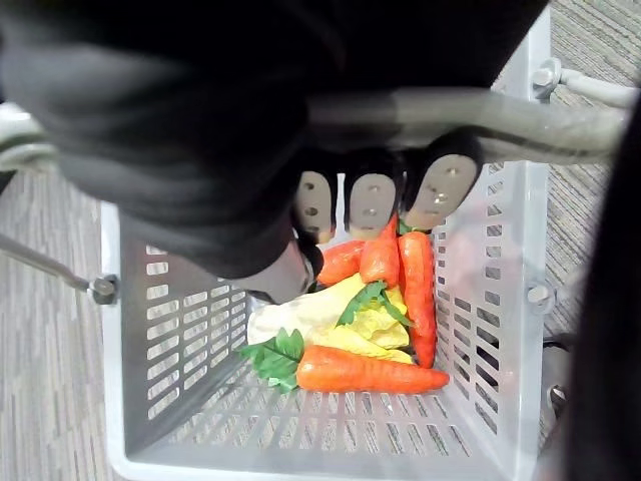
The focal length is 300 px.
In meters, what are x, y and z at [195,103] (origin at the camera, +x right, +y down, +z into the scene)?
(-0.018, -0.023, 0.046)

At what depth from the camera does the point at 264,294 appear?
0.331 ft

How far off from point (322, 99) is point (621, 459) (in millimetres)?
191

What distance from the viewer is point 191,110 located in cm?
4.6

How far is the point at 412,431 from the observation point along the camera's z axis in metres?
0.235

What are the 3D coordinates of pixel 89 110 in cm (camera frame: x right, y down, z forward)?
(-3.1, -2.0, 4.3)

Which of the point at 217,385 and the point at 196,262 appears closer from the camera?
the point at 196,262

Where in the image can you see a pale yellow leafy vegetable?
(332, 322)

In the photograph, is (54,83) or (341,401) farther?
(341,401)

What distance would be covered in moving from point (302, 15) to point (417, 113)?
34 mm

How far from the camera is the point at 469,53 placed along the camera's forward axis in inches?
2.38

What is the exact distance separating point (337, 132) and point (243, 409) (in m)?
0.253

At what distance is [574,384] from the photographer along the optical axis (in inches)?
7.16

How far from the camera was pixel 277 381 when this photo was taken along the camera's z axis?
11.97 inches

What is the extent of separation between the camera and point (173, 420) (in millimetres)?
258

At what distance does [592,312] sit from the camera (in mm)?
177

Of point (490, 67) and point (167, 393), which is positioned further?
point (167, 393)

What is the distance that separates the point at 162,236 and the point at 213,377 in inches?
10.90
